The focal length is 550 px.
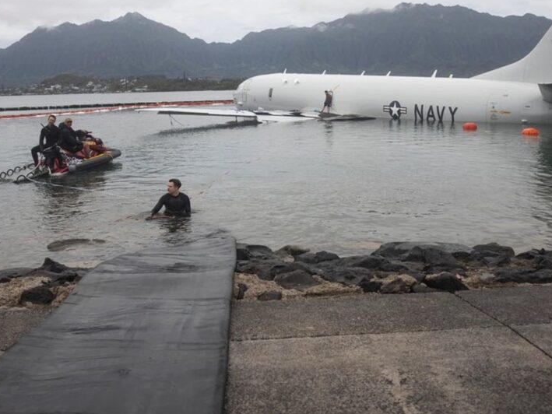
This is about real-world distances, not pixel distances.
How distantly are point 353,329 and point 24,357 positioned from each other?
3.05m

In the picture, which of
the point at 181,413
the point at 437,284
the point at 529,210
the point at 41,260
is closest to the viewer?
the point at 181,413

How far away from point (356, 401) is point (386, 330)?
4.66 ft

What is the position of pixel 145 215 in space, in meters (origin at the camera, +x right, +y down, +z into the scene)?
(-3.68, 0.22, 15.66)

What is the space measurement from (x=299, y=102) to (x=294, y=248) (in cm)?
3745

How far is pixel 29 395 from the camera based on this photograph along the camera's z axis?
173 inches

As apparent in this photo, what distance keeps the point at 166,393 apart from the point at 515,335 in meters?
3.22

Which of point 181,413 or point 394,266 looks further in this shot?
point 394,266

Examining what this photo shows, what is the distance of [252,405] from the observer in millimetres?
4162

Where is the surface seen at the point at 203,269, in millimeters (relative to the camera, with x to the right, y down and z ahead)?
(-1073, 925, 8270)

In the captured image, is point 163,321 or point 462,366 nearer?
point 462,366

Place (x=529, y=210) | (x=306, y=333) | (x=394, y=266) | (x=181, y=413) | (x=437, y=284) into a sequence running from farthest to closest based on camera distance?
(x=529, y=210) → (x=394, y=266) → (x=437, y=284) → (x=306, y=333) → (x=181, y=413)

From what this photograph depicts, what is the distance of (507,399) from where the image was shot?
4.12m

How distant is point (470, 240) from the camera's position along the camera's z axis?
41.0 feet

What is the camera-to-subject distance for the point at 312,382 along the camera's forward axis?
4.45 m

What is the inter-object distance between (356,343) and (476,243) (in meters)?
8.01

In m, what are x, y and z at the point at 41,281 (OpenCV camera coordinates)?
(-3.72, 1.18, 8.89)

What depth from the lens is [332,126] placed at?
41697 millimetres

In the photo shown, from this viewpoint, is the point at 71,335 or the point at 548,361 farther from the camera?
the point at 71,335

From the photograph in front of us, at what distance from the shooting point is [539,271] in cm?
847

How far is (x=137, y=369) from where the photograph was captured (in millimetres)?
4814

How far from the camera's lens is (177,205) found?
49.4 ft

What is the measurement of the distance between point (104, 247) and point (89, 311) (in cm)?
662
